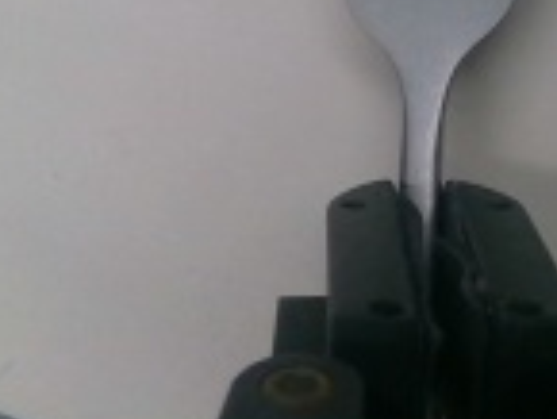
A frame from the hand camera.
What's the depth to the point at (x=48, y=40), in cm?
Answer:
13.9 centimeters
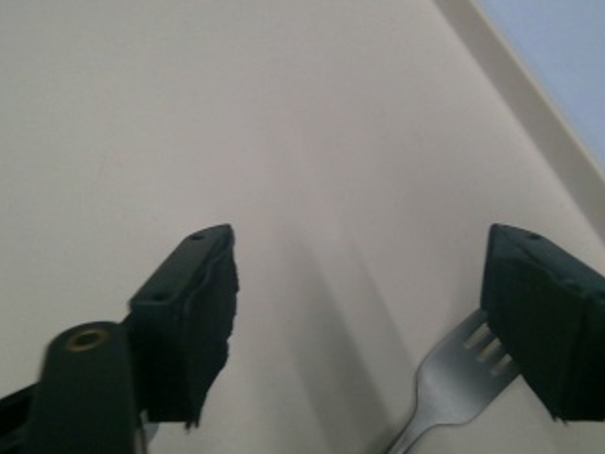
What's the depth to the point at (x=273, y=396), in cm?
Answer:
13.7 centimeters
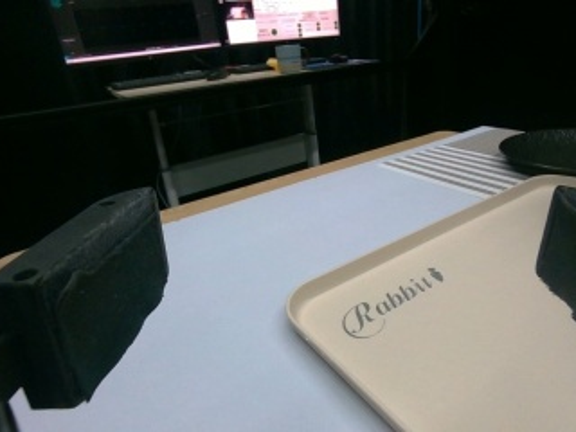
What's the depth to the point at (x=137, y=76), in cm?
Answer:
166.5 centimeters
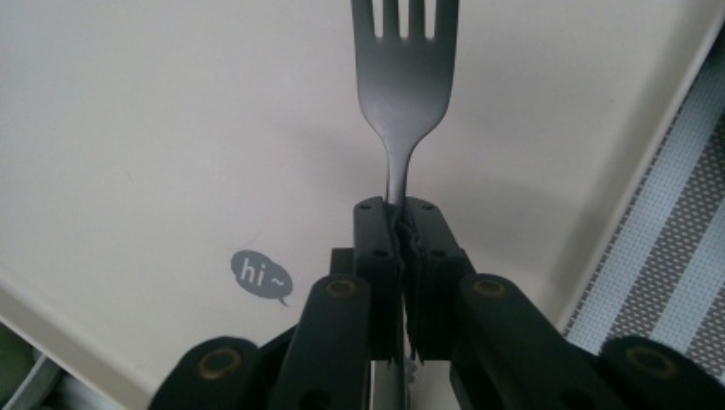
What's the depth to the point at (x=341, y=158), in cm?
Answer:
15.9 centimeters
